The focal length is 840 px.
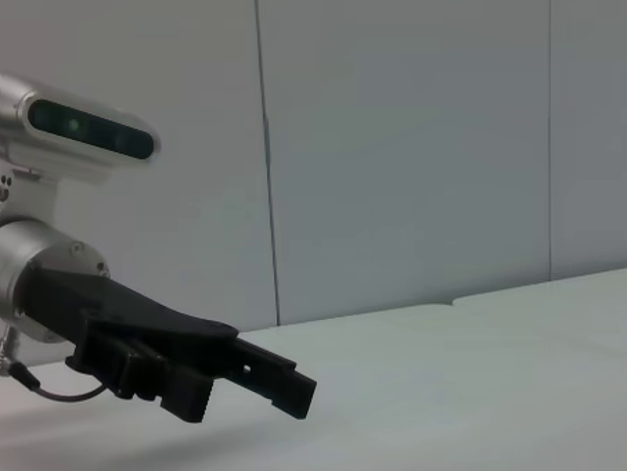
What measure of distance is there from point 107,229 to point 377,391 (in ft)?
1.088

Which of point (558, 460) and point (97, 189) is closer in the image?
point (558, 460)

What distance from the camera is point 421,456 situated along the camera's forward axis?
1.783ft

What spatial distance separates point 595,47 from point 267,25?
0.449 metres

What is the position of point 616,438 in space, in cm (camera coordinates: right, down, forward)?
(20.3, 13.6, 55.0)

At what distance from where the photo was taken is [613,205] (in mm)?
1127

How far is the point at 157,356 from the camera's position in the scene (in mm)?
442

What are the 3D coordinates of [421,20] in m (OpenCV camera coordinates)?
(0.123, -0.245, 0.960)

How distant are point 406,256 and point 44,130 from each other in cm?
56.5

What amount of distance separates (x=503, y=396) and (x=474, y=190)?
16.46 inches

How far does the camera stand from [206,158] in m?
0.880

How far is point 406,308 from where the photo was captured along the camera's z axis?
3.251 ft

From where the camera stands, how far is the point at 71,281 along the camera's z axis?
0.496m

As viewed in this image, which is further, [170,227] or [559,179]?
[559,179]

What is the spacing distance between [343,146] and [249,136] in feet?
0.365

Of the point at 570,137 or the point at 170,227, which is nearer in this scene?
the point at 170,227

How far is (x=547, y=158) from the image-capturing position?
1.066 metres

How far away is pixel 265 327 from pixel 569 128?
475 millimetres

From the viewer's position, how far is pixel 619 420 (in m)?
0.582

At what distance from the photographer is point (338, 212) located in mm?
951

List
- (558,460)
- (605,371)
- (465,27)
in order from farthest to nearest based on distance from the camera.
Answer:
(465,27) → (605,371) → (558,460)

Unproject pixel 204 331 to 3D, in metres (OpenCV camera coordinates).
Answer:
(-0.061, 0.054, 0.472)

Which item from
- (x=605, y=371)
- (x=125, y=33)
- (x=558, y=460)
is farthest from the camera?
(x=125, y=33)
